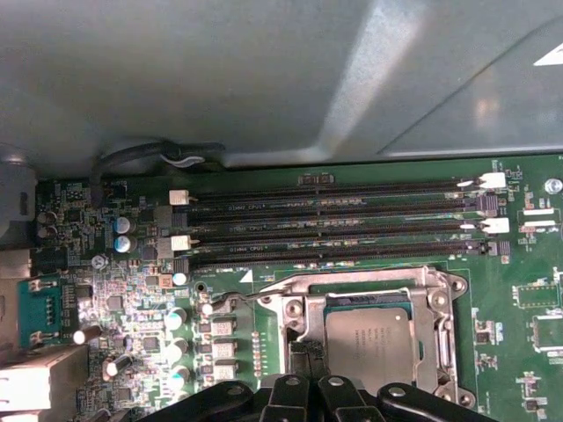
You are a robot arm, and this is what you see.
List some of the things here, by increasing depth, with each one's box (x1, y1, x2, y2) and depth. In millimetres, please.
silver screw: [389, 387, 406, 397], 102 mm
black cable: [90, 139, 224, 208], 137 mm
cylindrical capacitor: [73, 325, 103, 345], 159 mm
cylindrical capacitor: [106, 354, 133, 377], 159 mm
cylindrical capacitor: [172, 273, 187, 287], 162 mm
cylindrical capacitor: [168, 366, 190, 391], 162 mm
cylindrical capacitor: [165, 338, 188, 364], 163 mm
cylindrical capacitor: [165, 307, 186, 331], 163 mm
metal CPU socket bracket: [259, 266, 475, 408], 163 mm
cylindrical capacitor: [114, 236, 137, 253], 164 mm
cylindrical capacitor: [113, 216, 136, 235], 165 mm
cylindrical capacitor: [37, 226, 58, 239], 169 mm
black memory slot: [190, 241, 489, 269], 170 mm
cylindrical capacitor: [37, 211, 57, 225], 171 mm
green computer motherboard: [20, 155, 563, 421], 172 mm

